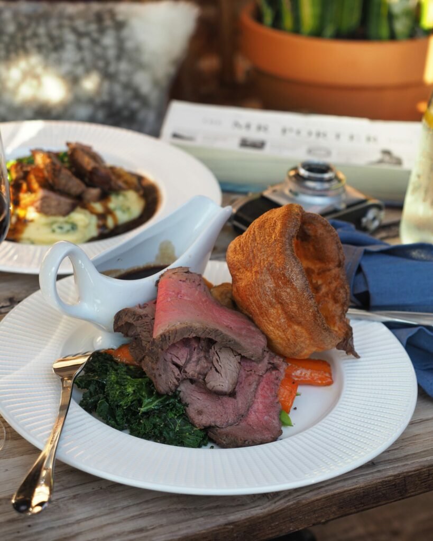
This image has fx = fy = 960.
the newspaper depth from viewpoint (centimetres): 103.9
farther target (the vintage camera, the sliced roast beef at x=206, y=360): vintage camera
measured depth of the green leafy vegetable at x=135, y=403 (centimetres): 66.3
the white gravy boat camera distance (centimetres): 77.5
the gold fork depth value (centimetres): 60.0
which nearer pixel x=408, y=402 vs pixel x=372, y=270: pixel x=408, y=402
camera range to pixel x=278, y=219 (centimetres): 68.1
